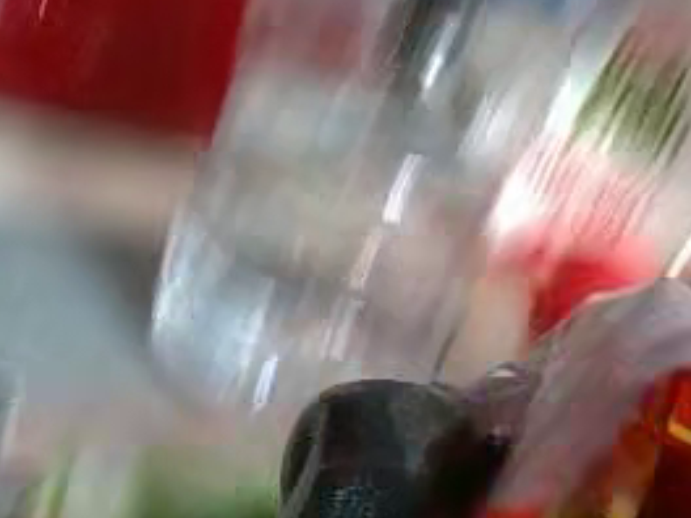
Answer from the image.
which nearer pixel (443, 132) vs pixel (501, 315) = pixel (443, 132)
distance from camera to pixel (163, 398) (meters) = 0.226
pixel (556, 286) depth from viewpoint (meters) = 0.235
measured depth of pixel (341, 333) (meters) = 0.221
pixel (404, 351) z-depth (meters) = 0.228
